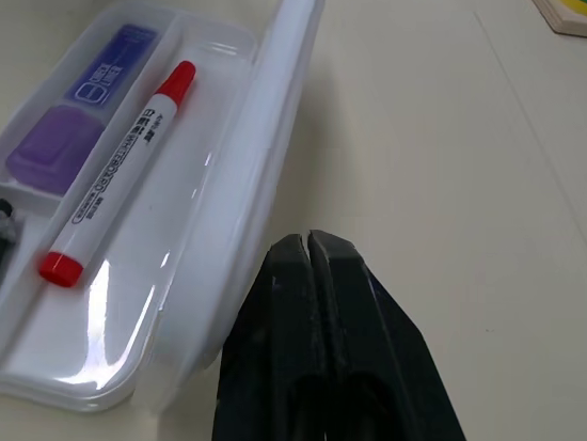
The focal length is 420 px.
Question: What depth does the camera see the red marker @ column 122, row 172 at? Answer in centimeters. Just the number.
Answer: 17.9

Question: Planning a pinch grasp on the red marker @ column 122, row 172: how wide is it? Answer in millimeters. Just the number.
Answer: 14

